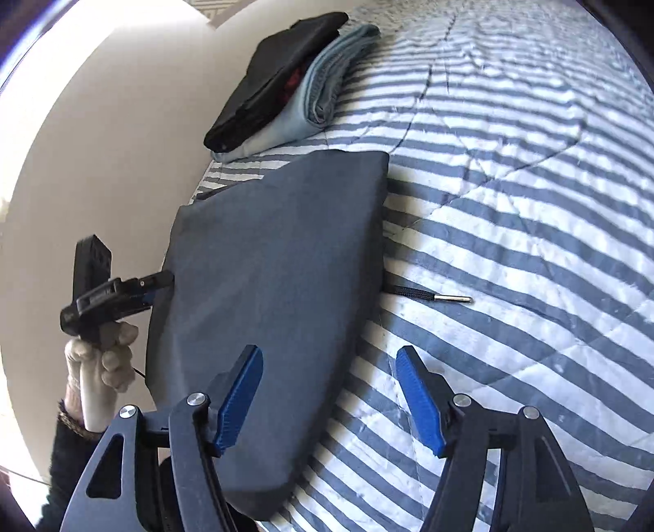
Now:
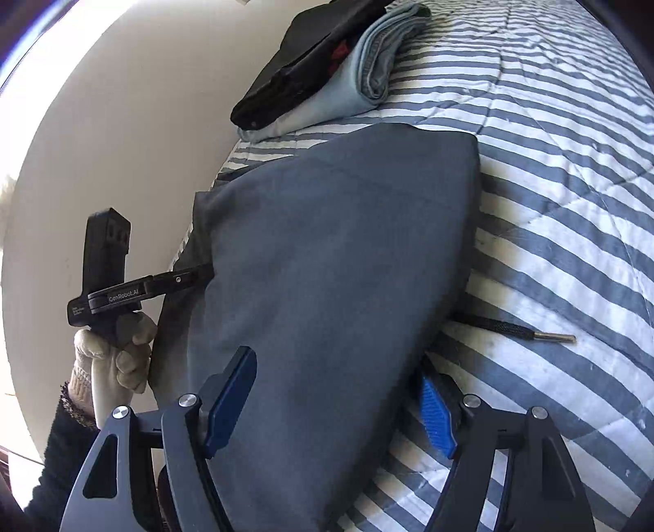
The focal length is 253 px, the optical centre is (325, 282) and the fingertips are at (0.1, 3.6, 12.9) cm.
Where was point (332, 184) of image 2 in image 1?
[278, 203]
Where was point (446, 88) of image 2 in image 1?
[378, 108]
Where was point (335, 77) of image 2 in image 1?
[288, 105]
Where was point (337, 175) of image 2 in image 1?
[282, 196]
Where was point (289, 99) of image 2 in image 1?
[252, 126]
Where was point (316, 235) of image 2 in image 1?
[264, 248]
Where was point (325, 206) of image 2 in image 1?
[273, 221]
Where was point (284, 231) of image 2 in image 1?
[245, 243]
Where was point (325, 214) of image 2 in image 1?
[273, 228]
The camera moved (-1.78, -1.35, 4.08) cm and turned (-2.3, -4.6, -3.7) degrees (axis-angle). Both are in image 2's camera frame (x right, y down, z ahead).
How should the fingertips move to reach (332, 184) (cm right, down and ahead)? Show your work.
Match in image 1: (278, 203)
Lens distortion: too large to triangulate
Depth ≈ 13.2 cm
Right of the camera ≈ 0.4 cm
Down from the camera ≈ -5.4 cm
From the fingertips = (right, down, depth) - fingertips = (0.4, -5.4, 13.2) - (0.1, 3.6, 12.9) = (0.3, -9.0, 0.3) cm
If I closed now, would that point be between the fingertips? no
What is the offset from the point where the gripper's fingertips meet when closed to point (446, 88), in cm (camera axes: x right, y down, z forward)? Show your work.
Match in image 1: (378, 108)
Lens distortion: too large to triangulate
Depth ≈ 12.5 cm
Right of the camera ≈ 8.6 cm
Down from the camera ≈ -13.9 cm
From the fingertips = (right, down, depth) - fingertips = (8.6, -13.9, 12.5) - (0.1, 3.6, 12.9) = (8.5, -17.5, -0.4) cm
If I closed now, would that point be between the fingertips? no
